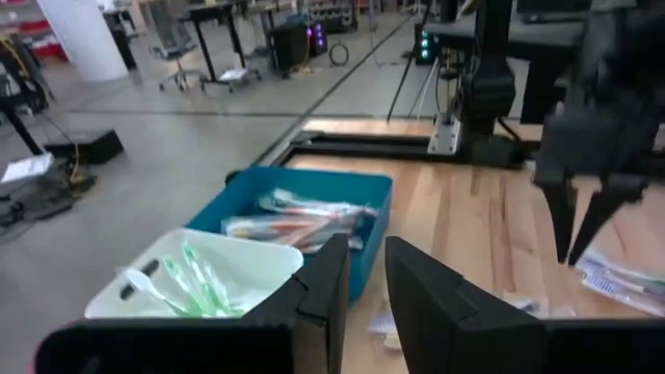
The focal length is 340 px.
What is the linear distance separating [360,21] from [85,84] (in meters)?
4.58

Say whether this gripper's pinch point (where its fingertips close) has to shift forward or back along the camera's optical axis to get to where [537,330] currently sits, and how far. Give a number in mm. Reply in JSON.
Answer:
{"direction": "back", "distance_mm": 72}

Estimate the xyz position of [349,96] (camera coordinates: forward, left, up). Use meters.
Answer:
(3.435, -0.144, 0.959)

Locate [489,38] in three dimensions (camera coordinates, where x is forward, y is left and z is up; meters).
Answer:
(0.495, -0.229, 0.224)

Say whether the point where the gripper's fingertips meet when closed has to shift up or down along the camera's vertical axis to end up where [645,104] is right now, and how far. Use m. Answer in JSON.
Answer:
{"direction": "up", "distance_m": 0.081}

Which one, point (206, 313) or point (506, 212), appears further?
point (506, 212)

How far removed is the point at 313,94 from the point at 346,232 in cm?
335.6

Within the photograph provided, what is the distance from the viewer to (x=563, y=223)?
0.29 meters

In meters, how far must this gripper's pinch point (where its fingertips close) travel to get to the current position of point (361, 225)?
0.38

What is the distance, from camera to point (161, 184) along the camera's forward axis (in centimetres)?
244.3

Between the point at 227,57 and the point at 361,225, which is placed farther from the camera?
the point at 227,57

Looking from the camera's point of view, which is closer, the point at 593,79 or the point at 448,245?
the point at 593,79

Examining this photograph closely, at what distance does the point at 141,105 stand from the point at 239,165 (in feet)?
7.96

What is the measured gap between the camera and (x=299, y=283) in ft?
0.24

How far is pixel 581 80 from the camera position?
270mm

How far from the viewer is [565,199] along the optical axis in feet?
0.92

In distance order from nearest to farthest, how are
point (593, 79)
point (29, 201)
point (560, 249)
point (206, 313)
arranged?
point (593, 79) < point (560, 249) < point (206, 313) < point (29, 201)

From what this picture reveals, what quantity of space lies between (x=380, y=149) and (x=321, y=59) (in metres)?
4.49

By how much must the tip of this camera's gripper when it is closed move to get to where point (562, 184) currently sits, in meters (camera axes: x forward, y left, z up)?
(0.166, -0.177, 0.024)

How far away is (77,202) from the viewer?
2.38 metres

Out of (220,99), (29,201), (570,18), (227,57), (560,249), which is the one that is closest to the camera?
(560,249)

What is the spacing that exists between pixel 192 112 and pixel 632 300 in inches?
153.93

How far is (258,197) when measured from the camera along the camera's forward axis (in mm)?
584

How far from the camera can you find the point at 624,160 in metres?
0.24

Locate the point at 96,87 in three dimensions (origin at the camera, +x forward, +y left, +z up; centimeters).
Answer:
(505.9, 363.8, 155.5)

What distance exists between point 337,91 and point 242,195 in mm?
3233

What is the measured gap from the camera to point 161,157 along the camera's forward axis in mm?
2825
